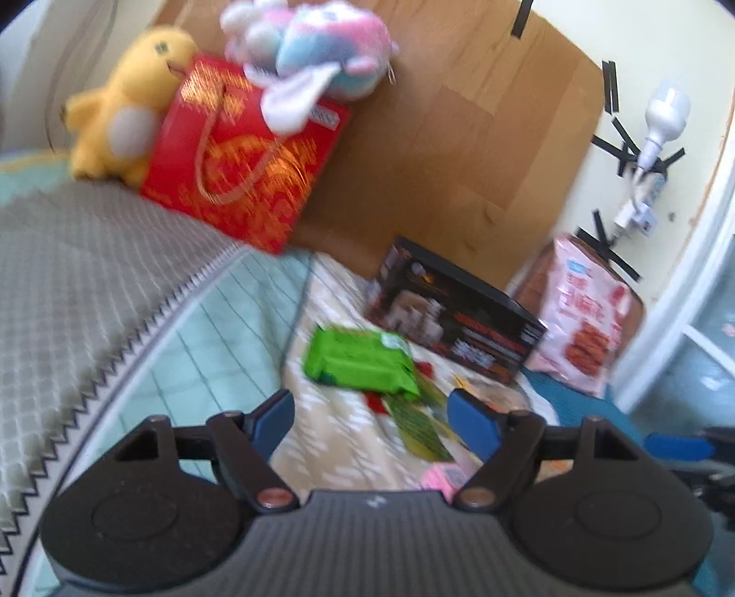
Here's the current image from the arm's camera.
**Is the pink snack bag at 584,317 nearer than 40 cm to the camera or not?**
no

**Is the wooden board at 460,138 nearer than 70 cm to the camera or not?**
yes

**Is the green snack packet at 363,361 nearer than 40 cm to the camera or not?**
yes

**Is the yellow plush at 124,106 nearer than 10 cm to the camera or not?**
no

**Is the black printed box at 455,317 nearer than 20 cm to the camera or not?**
no

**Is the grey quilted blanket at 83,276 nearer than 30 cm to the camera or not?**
yes

